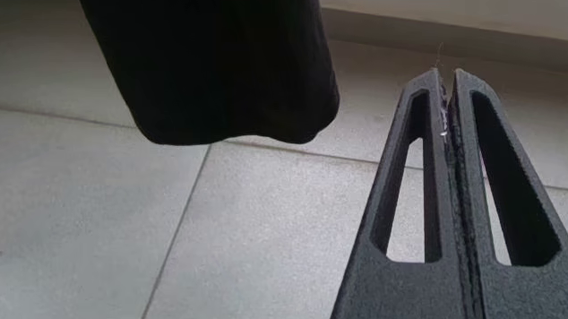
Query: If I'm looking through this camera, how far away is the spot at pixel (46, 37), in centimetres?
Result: Roughly 111.9 cm.
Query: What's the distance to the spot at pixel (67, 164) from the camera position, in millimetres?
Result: Roughly 978 mm.
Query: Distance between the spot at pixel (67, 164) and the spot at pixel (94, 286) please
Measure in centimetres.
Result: Roughly 21.1 cm.
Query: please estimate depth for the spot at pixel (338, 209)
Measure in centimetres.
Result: Roughly 88.5 cm.
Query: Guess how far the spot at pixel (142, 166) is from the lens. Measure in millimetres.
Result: Roughly 960 mm.
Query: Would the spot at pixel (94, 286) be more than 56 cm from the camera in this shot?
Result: Yes.
